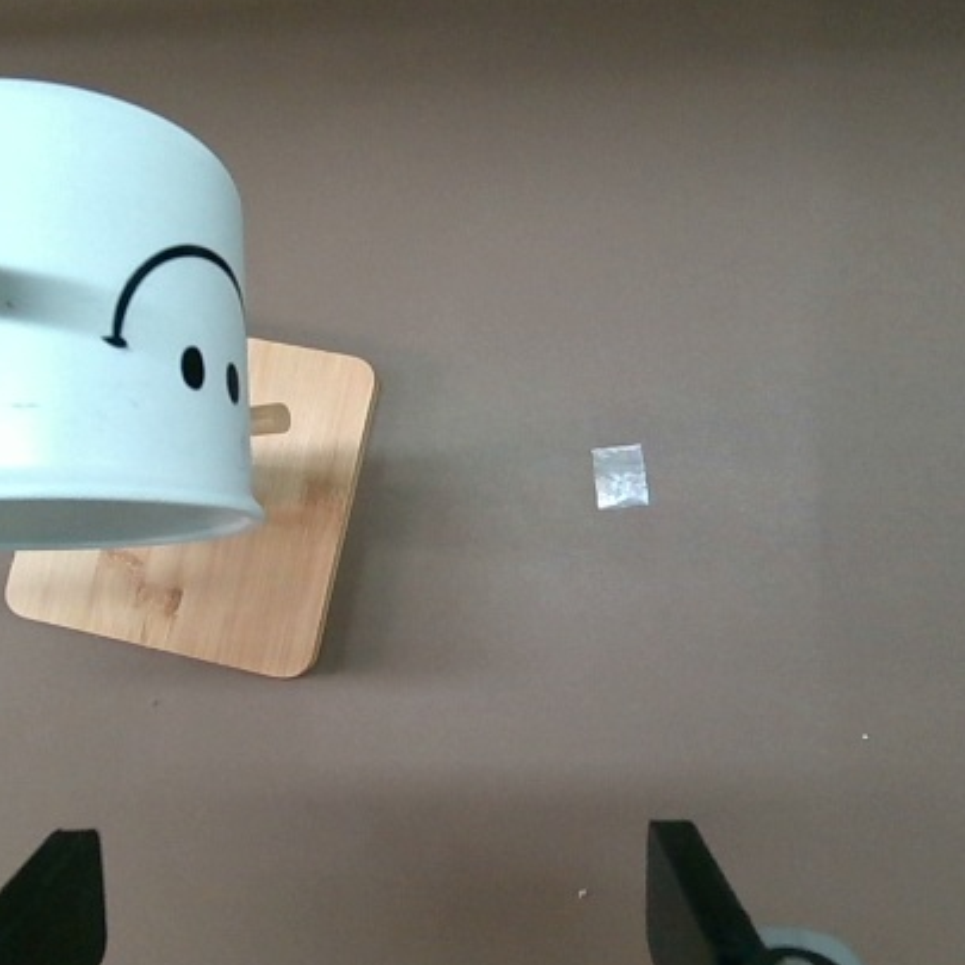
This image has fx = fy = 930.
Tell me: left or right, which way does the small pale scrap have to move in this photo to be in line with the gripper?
left
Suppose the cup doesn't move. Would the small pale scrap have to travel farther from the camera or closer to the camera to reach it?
closer
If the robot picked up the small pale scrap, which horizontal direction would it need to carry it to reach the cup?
left
